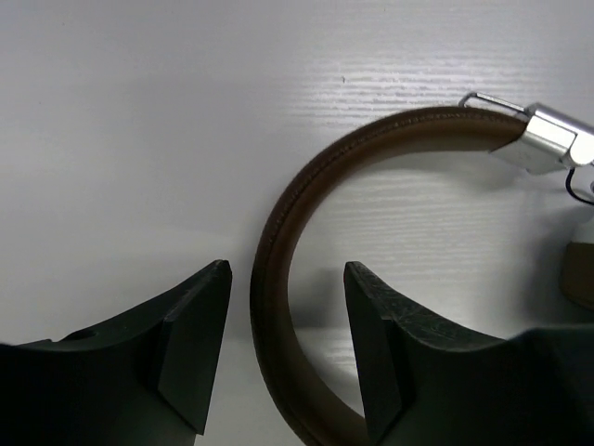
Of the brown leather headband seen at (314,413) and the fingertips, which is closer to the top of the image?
the fingertips
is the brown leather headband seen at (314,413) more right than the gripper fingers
yes
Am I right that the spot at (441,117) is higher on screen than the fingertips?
yes
